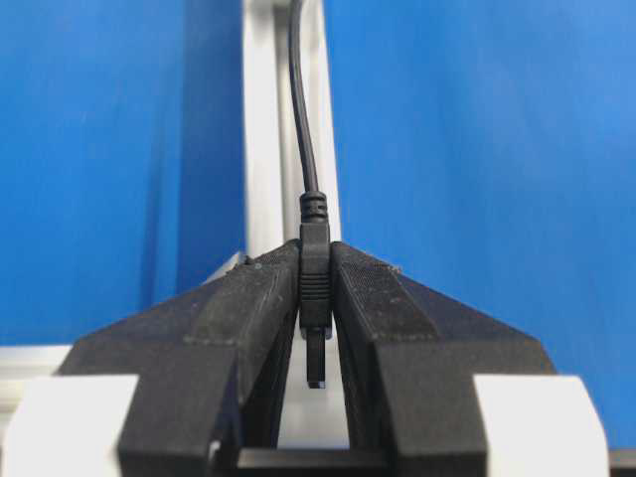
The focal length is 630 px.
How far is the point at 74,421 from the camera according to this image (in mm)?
63

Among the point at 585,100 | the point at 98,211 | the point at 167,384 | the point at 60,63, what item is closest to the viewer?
the point at 167,384

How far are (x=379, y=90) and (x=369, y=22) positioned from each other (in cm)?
3.7

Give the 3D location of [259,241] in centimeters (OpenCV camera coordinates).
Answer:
(-1.4, 0.2, 18.7)

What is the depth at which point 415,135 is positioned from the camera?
0.250m

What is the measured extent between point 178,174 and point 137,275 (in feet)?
0.132

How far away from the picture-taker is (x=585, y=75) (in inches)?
10.92

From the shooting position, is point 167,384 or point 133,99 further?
point 133,99

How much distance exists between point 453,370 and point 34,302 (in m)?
0.163

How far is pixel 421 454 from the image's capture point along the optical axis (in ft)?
0.198

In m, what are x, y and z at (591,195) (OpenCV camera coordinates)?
(0.111, -0.015, 0.246)

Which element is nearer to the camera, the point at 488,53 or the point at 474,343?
the point at 474,343

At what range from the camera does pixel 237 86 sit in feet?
0.800

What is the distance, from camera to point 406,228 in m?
0.229

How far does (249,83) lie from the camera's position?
214mm

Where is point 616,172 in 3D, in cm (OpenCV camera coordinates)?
(12.4, -2.5, 25.2)

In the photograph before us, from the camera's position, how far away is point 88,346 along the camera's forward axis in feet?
0.245

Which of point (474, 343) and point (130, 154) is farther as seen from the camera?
point (130, 154)

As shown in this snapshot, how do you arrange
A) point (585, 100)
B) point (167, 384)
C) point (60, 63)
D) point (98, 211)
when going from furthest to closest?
point (585, 100) > point (60, 63) > point (98, 211) > point (167, 384)

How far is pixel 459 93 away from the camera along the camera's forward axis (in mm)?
263

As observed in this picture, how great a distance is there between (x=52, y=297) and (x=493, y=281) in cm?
14.8

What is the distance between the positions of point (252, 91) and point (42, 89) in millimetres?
83

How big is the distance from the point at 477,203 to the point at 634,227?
2.46 inches
